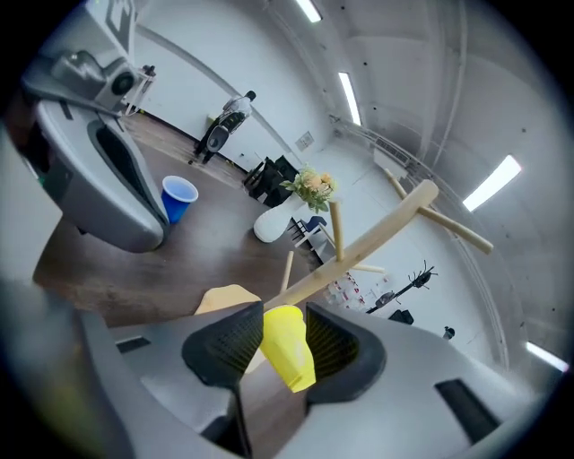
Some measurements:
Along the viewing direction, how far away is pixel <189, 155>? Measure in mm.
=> 1932 millimeters
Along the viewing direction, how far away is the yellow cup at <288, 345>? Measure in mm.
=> 109 millimeters
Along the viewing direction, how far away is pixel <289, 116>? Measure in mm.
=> 2811 millimeters
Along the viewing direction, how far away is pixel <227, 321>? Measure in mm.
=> 74 millimeters
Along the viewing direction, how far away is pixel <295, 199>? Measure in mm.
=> 417 millimeters
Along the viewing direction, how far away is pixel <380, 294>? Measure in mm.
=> 2324 millimeters
